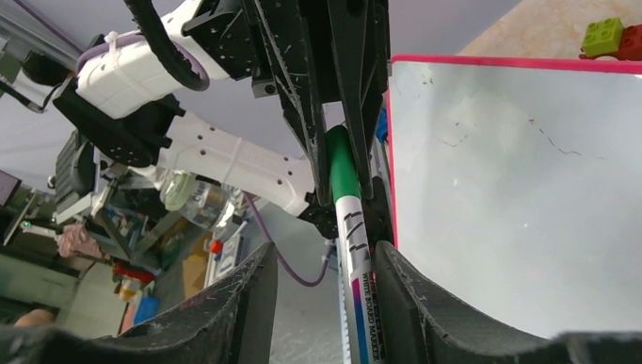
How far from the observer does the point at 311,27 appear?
0.186 m

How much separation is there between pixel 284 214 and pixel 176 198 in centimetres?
33.7

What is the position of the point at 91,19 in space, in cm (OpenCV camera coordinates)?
(-38.6, -27.3, 70.3)

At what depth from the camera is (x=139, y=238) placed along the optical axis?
408.1 centimetres

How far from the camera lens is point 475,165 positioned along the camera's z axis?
1.066 feet

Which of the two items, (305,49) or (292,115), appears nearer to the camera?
(305,49)

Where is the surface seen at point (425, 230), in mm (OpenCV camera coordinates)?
(109, 50, 417)

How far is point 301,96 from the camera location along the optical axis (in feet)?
0.573

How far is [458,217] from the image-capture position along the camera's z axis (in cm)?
36.0

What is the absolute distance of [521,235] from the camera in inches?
11.55

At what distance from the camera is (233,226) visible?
104.3 cm

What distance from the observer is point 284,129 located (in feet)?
2.877

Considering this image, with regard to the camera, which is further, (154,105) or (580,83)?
(154,105)

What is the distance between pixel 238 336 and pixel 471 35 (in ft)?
2.528

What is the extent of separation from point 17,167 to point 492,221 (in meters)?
4.149

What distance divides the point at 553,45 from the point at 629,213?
0.410 meters

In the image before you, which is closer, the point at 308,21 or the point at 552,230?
the point at 308,21

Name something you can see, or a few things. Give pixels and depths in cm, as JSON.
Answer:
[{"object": "white barrel", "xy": [358, 246], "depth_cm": 13.8}]
